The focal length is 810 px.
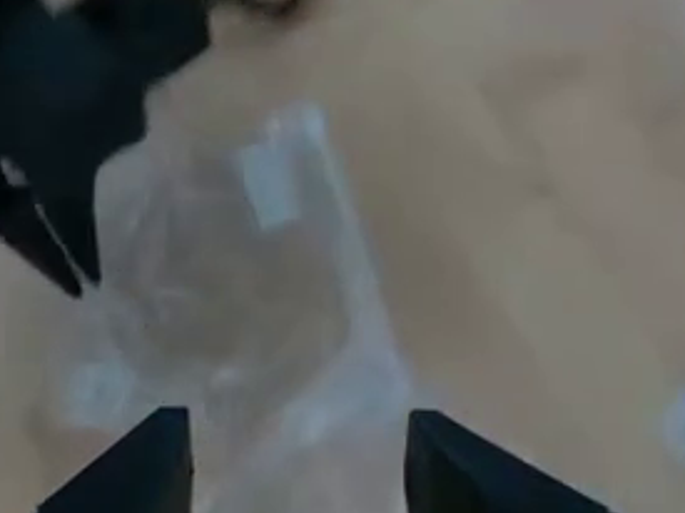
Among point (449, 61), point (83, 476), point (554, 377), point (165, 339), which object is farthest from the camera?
point (449, 61)

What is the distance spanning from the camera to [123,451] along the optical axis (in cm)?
8.3

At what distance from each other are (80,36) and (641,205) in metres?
0.240

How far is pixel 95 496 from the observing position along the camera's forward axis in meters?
0.072

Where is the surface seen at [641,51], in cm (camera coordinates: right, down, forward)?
(13.0, -9.1, 39.0)

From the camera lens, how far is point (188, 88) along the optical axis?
1.378 ft

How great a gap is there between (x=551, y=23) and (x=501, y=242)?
11.2 cm

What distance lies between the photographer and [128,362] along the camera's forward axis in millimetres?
369

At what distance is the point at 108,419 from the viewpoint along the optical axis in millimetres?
360

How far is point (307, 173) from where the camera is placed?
15.42 inches

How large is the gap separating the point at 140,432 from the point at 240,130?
1.080 ft

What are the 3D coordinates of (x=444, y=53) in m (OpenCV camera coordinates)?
(0.046, -0.097, 0.404)

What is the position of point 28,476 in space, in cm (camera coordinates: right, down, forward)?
(-14.6, 10.3, 35.5)

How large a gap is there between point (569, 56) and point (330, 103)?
110mm

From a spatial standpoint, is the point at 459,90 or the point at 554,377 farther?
the point at 459,90

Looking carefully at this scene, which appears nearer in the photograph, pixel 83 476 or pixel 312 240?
pixel 83 476

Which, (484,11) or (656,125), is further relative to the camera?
(484,11)

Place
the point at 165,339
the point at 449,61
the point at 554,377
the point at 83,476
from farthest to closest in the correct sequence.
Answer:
the point at 449,61
the point at 165,339
the point at 554,377
the point at 83,476

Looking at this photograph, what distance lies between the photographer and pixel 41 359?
14.80 inches

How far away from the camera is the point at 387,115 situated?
397 millimetres

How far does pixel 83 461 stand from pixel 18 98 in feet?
0.604

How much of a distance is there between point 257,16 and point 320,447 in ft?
0.743

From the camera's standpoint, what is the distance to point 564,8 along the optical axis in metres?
0.404
